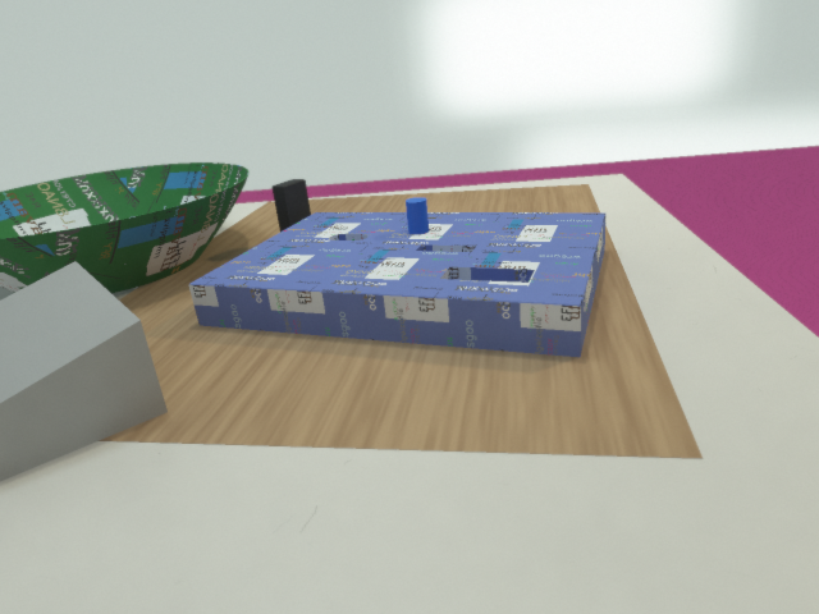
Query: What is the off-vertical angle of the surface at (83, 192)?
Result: 37 degrees
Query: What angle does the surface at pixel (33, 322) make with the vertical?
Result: 75 degrees
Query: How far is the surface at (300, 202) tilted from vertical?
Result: 0 degrees
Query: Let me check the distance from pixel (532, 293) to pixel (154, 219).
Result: 10 inches
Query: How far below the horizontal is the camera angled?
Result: 23 degrees
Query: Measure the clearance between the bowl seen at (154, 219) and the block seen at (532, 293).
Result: 2 inches
